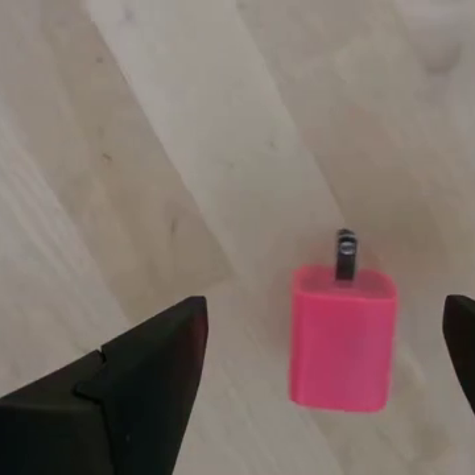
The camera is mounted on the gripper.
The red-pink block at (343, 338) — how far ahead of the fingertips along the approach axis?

0.5 in.

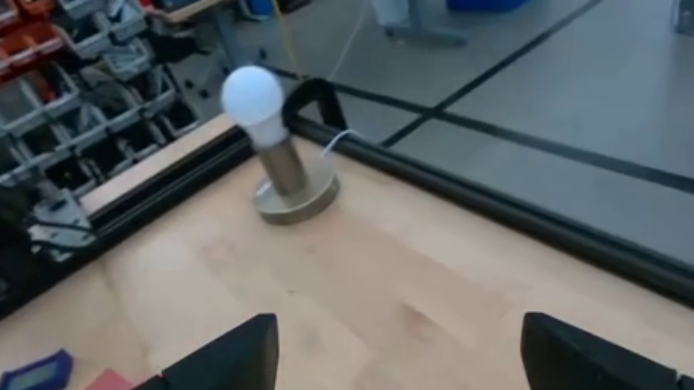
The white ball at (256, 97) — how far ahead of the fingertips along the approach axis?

15.1 in.

